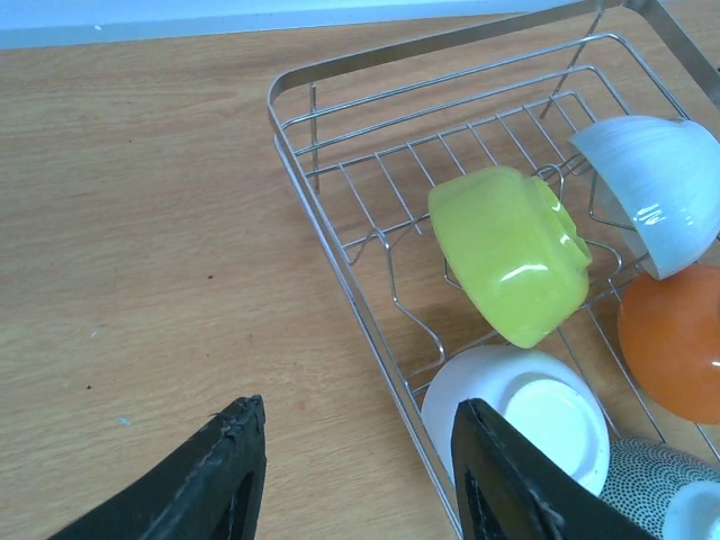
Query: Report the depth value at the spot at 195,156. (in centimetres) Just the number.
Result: 34.5
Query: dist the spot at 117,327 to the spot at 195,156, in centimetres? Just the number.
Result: 14.2
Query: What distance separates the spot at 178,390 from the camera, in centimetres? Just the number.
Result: 28.4
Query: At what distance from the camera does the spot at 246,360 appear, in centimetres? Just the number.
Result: 29.8
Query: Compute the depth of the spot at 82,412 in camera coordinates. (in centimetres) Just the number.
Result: 27.1
